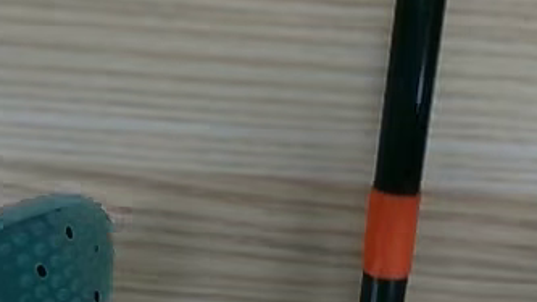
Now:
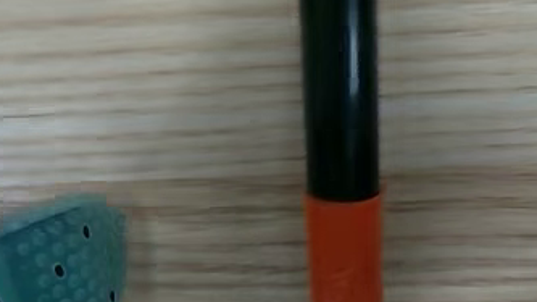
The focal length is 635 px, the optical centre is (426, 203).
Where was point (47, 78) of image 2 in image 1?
[190, 94]
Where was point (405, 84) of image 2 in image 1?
[437, 128]
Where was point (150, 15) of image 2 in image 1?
[272, 60]
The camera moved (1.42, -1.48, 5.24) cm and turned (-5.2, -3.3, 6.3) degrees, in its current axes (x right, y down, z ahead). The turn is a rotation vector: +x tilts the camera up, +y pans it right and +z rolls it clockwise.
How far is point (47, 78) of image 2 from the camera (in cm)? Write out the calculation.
Same point in image 1: (190, 94)
Lens distortion: too large to triangulate
Depth by eye ≈ 11.9 cm
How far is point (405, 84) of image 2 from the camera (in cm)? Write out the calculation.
Same point in image 1: (437, 128)
Lens distortion: small
With the camera's turn undone = (437, 128) rotated by (5.2, 3.3, -6.3) degrees = (462, 66)
Shift in x = 462 - 405 = 57 px
Pixels from centre = 462 - 426 = 36 px
Depth = (focal length × move right - pixels from centre × move ahead) / shift = (635 × 1.42 - 36 × 5.24) / 57 = (901.7 - 188.64) / 57 = 713.06 / 57 = 12.5 cm
